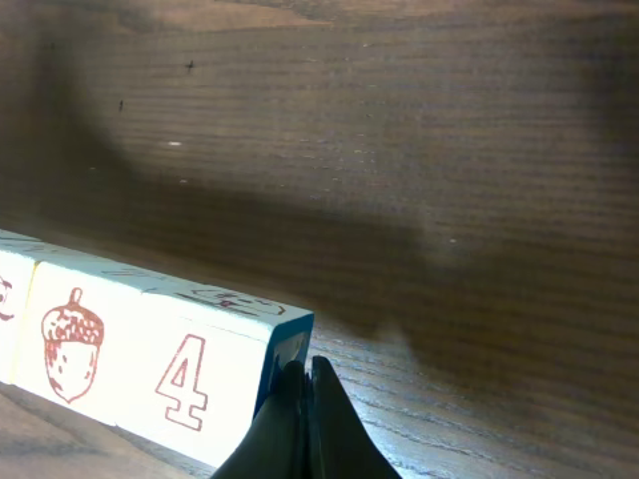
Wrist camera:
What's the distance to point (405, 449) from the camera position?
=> 5.3 in
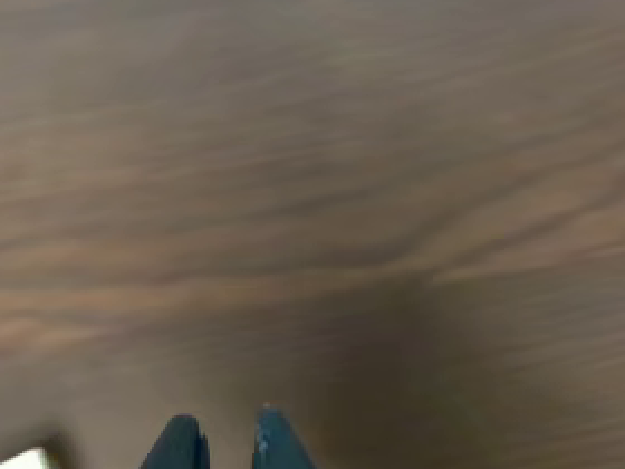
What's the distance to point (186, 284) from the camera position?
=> 13.0 in
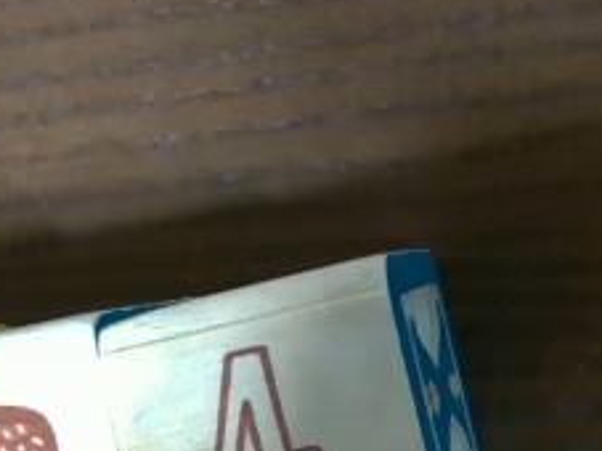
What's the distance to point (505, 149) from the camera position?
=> 4.1 in
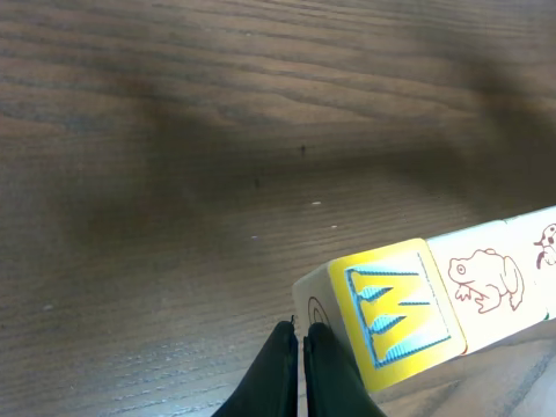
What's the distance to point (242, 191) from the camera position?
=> 8.5 in
